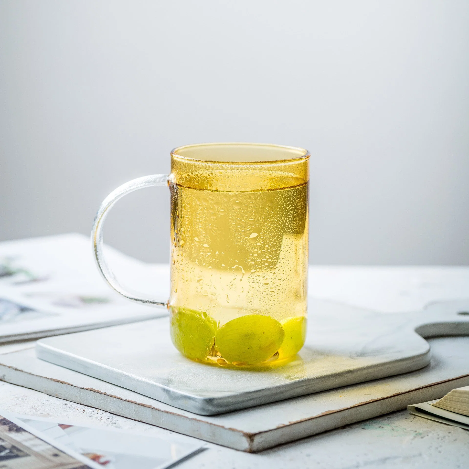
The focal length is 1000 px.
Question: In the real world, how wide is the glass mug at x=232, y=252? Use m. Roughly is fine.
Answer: roughly 0.12 m

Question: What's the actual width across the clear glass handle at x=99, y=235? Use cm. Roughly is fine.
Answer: Roughly 5 cm.

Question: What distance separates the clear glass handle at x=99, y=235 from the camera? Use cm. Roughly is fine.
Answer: Looks like 57 cm.

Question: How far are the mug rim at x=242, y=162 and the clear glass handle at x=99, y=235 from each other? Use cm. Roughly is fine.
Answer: Best guess: 10 cm.

